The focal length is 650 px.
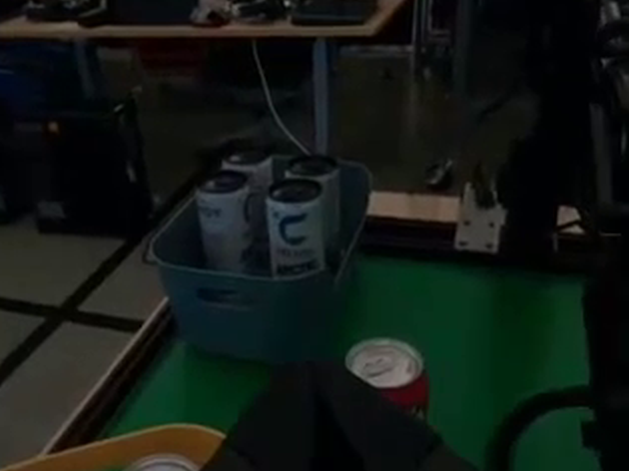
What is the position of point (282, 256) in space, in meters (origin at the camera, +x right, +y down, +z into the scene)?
(-0.034, 0.022, 0.658)

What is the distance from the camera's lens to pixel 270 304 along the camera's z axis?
60.0 cm

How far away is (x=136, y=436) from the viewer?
0.41m

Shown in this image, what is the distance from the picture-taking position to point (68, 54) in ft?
10.11

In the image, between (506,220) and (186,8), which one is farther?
(186,8)

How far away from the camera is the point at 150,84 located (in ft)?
12.30

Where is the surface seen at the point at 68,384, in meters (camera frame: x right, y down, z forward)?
(-0.748, 0.452, 1.873)

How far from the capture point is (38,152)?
2625 millimetres

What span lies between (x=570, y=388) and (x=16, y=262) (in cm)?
242.5

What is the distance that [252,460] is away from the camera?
6.8 centimetres

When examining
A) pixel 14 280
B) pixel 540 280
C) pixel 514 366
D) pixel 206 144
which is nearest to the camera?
pixel 514 366

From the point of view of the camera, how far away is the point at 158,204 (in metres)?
2.85

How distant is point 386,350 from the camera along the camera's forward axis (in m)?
0.48

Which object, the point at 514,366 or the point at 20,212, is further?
the point at 20,212

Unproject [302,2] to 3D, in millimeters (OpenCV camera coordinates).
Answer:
(-57, -924, 2650)

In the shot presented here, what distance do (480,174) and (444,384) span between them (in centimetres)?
40.8

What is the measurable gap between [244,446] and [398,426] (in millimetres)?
19

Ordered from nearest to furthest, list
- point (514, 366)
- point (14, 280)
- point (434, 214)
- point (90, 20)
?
point (514, 366), point (434, 214), point (14, 280), point (90, 20)

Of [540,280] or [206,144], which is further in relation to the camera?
[206,144]

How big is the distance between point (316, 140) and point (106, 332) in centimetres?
133.8

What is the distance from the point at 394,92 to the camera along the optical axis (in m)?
3.83

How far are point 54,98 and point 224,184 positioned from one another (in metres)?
2.48

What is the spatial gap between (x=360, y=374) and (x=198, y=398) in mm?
219
